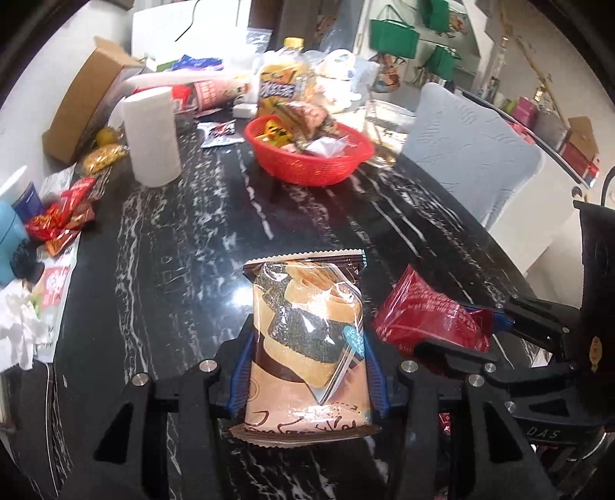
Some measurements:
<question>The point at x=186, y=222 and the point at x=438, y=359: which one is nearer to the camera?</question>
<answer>point at x=438, y=359</answer>
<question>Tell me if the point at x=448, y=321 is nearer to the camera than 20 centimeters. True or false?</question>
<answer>True</answer>
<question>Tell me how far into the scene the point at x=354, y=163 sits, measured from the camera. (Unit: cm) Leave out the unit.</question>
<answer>26.5</answer>
